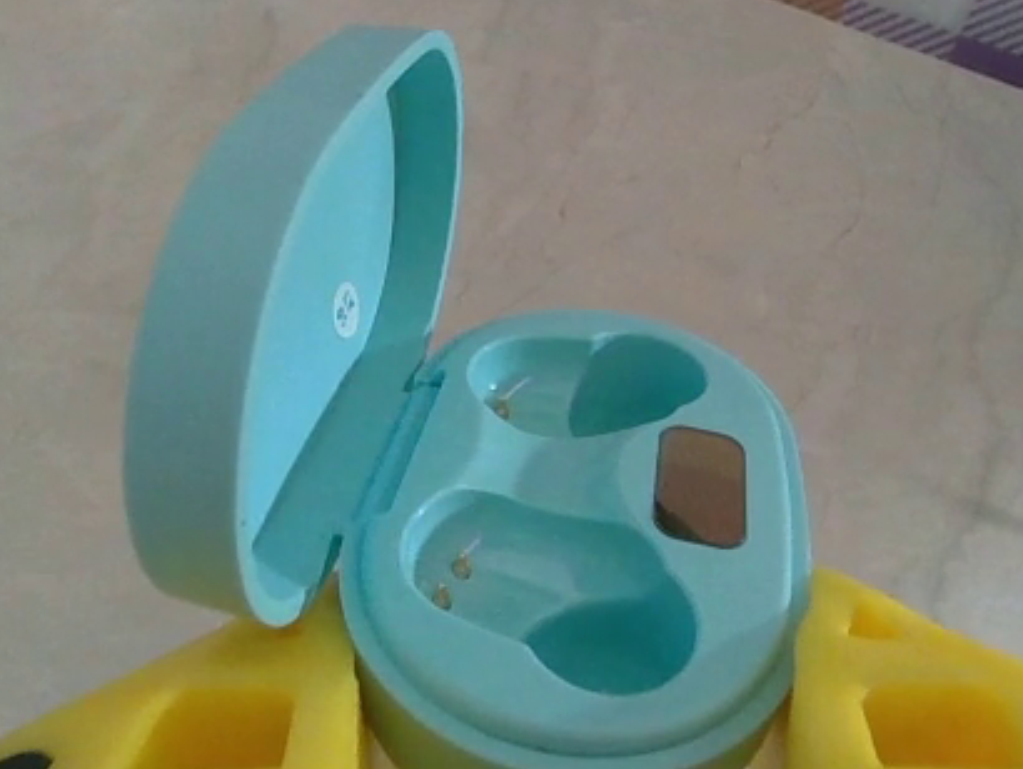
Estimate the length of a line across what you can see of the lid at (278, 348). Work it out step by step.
True size ≈ 4.9 cm
Opposite edges: (200, 603), (376, 30)
Apparent size = sqrt((376 - 200)^2 + (603 - 30)^2) = 599 px
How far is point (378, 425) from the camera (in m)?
0.096
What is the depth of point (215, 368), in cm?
5.7
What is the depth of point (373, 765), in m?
0.071
